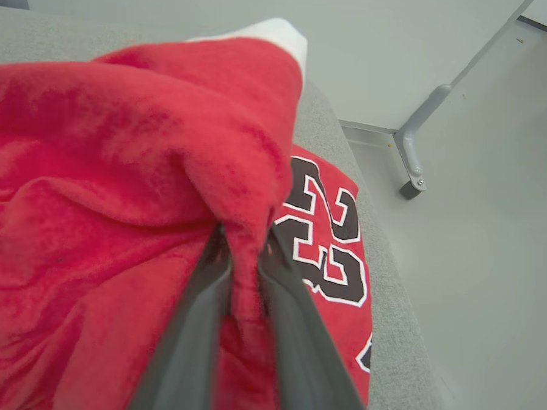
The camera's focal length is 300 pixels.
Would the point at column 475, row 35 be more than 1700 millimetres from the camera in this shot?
no

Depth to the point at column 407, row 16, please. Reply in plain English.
In camera coordinates, the point at column 407, row 16 has a depth of 635 millimetres.

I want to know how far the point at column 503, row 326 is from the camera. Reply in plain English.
The distance between the lens and the point at column 503, row 326 is 746 millimetres.

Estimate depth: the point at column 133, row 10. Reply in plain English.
The range from the camera to the point at column 133, row 10 is 529 millimetres.

